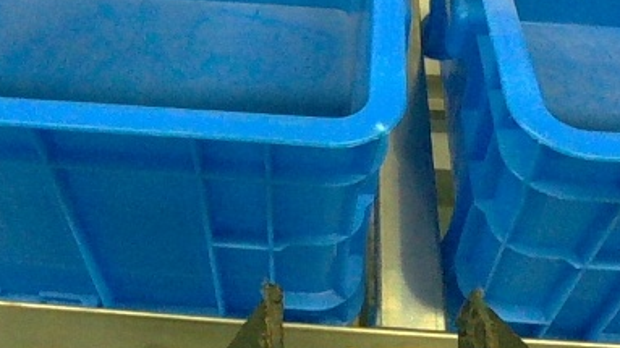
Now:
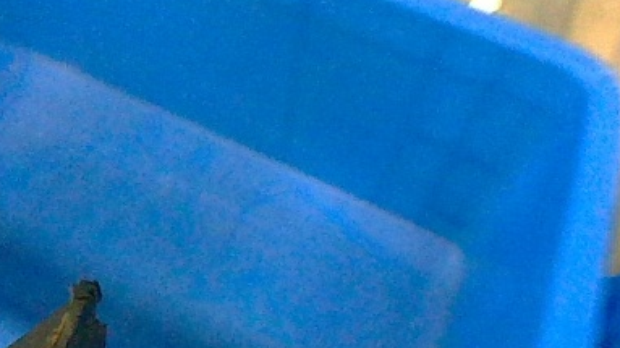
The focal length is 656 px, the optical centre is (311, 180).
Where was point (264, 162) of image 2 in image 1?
[193, 2]
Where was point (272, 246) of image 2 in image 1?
[218, 43]
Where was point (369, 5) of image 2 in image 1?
out of view
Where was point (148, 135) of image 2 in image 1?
[103, 10]
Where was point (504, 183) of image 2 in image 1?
out of view
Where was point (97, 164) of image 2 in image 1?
[75, 35]
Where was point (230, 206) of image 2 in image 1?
[180, 31]
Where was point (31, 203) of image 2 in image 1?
[37, 67]
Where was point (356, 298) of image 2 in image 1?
[285, 53]
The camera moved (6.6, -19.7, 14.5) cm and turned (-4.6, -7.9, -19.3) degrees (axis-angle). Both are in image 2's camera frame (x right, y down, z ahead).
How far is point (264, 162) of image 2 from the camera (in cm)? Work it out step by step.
Match in image 1: (193, 2)
Lens distortion: small
With the camera's turn undone = (193, 2) rotated by (4.6, 7.9, 19.3) degrees = (356, -68)
Shift in y = -68 − 162 = -230 px
Pixels from centre = -68 − 180 = -248 px
Depth = (focal length × move down − pixels from centre × move ahead) / shift = (656 × (-19.7) − (-248) × 14.5) / (-230) = (-12923.2 − (-3596)) / (-230) = -9327.2 / (-230) = 40.6 cm
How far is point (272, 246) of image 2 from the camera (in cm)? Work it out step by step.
Match in image 1: (218, 43)
Lens distortion: small
With the camera's turn undone = (218, 43) rotated by (4.6, 7.9, 19.3) degrees = (366, -20)
Shift in y = -20 − 246 = -266 px
Pixels from centre = -20 − 180 = -200 px
Depth = (focal length × move down − pixels from centre × move ahead) / shift = (656 × (-19.7) − (-200) × 14.5) / (-266) = (-12923.2 − (-2900)) / (-266) = -10023.2 / (-266) = 37.7 cm
